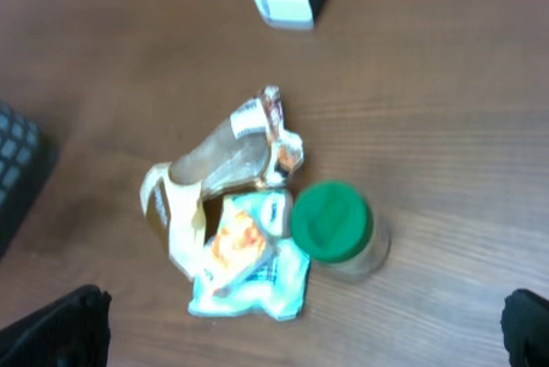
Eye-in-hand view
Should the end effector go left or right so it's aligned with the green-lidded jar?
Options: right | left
right
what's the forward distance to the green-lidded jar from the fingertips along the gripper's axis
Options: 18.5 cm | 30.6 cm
18.5 cm
